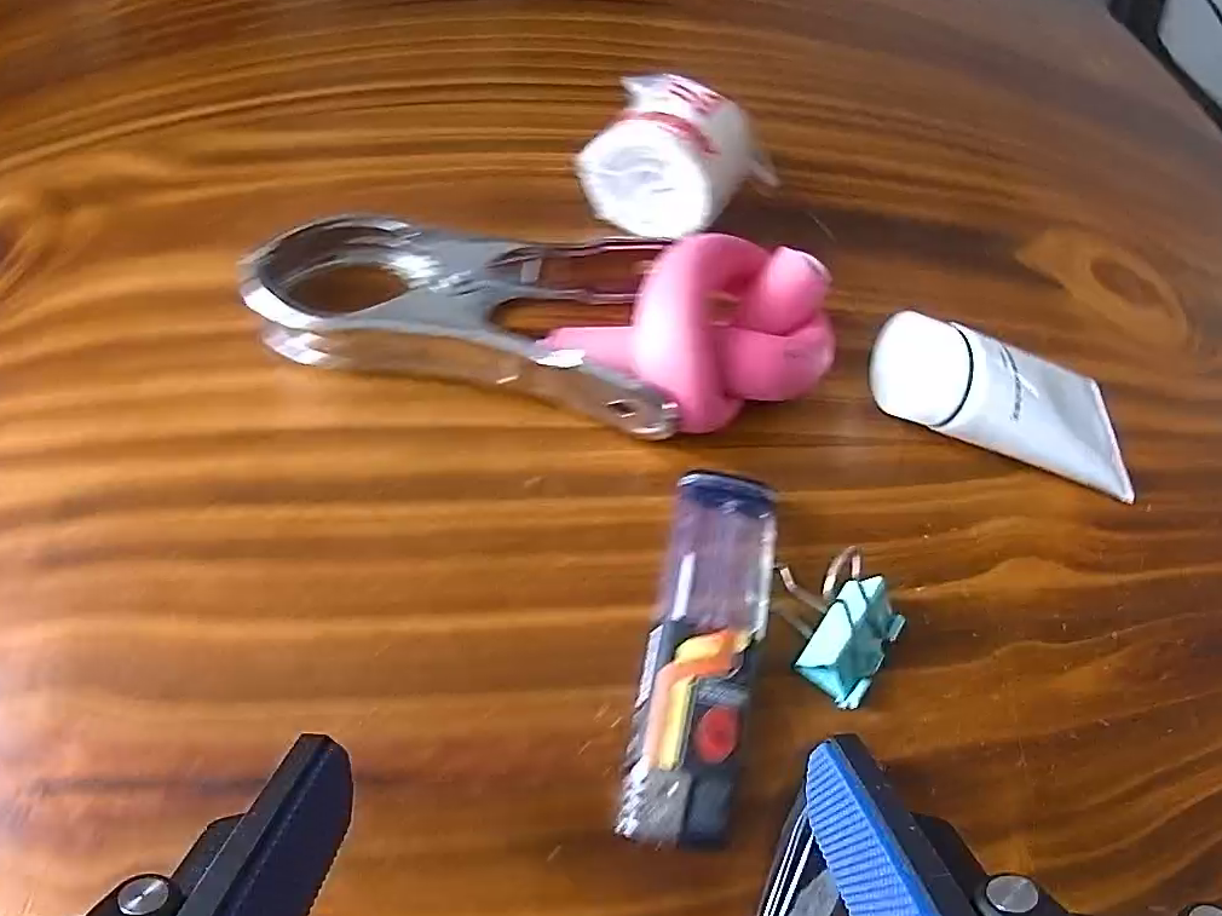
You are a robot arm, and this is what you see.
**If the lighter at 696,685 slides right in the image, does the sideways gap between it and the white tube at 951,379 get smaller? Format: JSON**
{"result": "yes"}

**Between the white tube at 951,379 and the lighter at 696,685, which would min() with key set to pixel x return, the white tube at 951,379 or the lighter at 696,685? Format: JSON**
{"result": "the lighter"}

